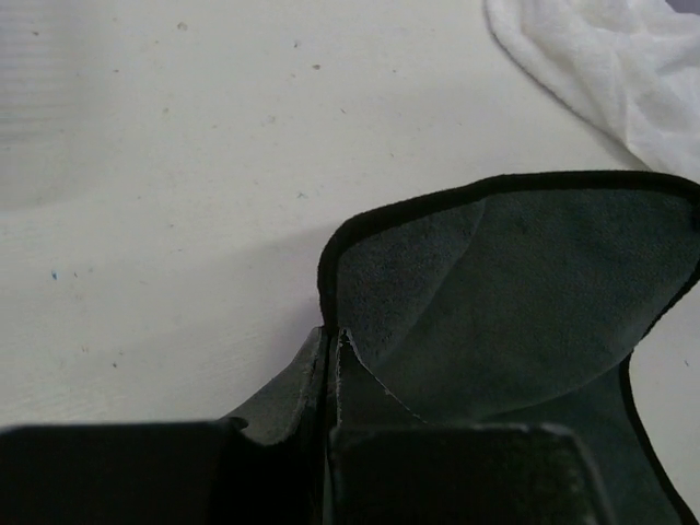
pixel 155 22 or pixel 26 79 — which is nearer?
pixel 26 79

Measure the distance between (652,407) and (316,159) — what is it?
32.0 centimetres

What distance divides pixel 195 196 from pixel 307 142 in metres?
0.094

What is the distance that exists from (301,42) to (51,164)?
21.4cm

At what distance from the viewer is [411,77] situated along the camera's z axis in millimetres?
382

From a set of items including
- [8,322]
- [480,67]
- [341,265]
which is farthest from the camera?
[480,67]

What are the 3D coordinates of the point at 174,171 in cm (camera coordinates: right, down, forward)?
(-12.3, -6.4, 28.6)

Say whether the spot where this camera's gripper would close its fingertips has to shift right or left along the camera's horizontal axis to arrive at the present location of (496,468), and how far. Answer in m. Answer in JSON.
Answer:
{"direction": "right", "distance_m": 0.019}

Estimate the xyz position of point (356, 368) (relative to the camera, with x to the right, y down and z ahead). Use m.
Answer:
(0.000, 0.025, 0.107)

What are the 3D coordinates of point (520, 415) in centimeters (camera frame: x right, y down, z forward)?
(11.0, 10.1, 28.7)

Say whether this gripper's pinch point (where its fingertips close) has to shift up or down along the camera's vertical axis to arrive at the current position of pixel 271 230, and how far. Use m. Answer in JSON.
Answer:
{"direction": "up", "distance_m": 0.049}

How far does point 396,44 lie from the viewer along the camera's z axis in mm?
392

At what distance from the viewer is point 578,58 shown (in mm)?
399

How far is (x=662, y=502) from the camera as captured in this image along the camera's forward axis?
11.57 inches

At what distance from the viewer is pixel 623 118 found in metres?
0.404

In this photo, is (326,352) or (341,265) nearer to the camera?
(326,352)

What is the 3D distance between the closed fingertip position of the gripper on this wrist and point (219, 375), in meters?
0.128

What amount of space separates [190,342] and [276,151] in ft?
0.490

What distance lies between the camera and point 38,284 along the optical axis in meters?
0.238

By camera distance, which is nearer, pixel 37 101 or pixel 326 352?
pixel 326 352

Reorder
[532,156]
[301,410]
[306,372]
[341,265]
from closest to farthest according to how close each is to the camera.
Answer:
[301,410], [306,372], [341,265], [532,156]

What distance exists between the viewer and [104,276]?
0.249 m

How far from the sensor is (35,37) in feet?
0.958

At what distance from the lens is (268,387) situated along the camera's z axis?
3.73 inches

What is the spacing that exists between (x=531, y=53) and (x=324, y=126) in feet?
0.787

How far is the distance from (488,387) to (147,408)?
0.669ft

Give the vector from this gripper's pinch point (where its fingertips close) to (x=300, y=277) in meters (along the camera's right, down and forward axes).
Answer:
(-0.030, -0.017, 0.135)
